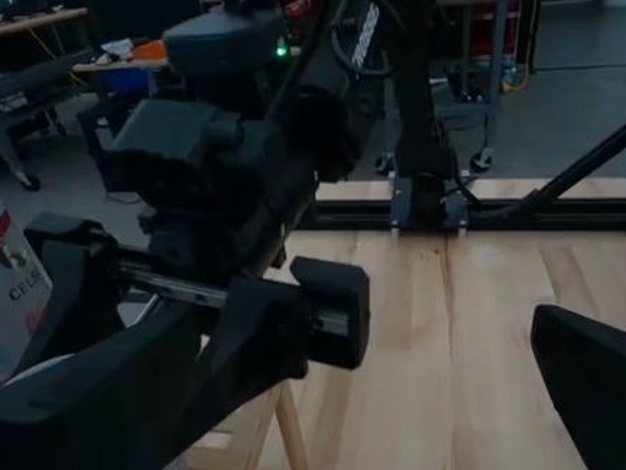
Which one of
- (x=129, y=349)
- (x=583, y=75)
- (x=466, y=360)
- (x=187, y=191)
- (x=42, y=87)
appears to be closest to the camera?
(x=129, y=349)

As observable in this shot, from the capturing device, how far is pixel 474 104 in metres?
3.102

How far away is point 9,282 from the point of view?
0.864 ft

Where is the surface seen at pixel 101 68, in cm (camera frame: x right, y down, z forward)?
(-126.2, -99.6, 288.2)

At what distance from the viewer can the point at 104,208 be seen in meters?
2.866

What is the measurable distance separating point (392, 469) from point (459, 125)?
125.83 inches

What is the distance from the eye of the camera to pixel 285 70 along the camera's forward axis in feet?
0.816

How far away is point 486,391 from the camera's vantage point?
1.587 feet

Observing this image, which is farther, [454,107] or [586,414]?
[454,107]

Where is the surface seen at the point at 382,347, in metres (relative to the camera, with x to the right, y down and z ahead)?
(0.084, 0.136, 0.555)

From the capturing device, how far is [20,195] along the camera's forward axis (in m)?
3.174

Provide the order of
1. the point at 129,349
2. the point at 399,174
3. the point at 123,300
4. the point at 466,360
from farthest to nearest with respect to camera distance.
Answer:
1. the point at 399,174
2. the point at 466,360
3. the point at 123,300
4. the point at 129,349

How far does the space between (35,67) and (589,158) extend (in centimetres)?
378.4

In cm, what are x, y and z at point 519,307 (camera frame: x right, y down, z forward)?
(26.6, 9.3, 58.5)

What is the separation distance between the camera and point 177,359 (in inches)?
3.59

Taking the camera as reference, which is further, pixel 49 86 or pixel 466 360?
pixel 49 86

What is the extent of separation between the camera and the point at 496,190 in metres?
0.843

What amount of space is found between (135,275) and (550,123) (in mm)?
3541

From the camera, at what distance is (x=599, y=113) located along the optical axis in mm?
3292

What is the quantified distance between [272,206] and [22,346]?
0.173 meters

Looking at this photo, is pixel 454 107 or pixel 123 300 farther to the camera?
pixel 454 107

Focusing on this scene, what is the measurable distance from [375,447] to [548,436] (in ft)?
0.549

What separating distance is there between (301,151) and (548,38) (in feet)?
18.835
